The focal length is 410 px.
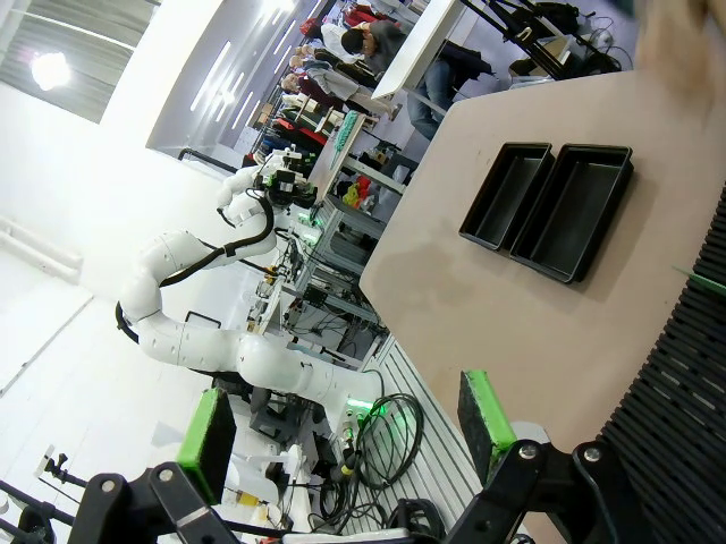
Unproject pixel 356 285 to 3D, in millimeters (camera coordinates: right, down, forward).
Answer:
(-72, 27, 3150)

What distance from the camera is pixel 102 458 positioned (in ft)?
7.833

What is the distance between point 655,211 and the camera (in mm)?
377

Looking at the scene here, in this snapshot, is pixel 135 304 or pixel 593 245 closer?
pixel 593 245

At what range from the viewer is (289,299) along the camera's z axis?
339.9cm

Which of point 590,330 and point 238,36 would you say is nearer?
point 590,330

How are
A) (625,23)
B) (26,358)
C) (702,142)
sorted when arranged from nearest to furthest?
1. (702,142)
2. (625,23)
3. (26,358)

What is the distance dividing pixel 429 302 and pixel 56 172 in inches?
193.95

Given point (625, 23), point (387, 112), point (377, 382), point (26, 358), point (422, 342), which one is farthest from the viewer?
point (387, 112)

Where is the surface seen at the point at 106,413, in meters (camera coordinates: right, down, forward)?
(-2.172, 1.100, 2.817)

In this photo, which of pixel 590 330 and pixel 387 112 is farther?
pixel 387 112

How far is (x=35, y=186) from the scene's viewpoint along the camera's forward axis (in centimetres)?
366.2

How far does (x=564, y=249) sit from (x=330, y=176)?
2183mm

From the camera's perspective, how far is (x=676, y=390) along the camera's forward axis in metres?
0.270

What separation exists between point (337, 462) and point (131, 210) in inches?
165.94

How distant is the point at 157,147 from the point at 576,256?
501.8 centimetres

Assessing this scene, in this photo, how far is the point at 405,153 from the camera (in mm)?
4544

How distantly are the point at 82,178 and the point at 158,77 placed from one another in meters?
1.448

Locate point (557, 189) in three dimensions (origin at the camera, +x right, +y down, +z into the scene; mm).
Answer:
(276, -132, 536)

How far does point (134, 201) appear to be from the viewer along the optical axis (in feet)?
13.408

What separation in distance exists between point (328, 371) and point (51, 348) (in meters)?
3.482

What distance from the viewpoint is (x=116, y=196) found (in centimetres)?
400.9

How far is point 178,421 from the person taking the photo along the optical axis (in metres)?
3.282
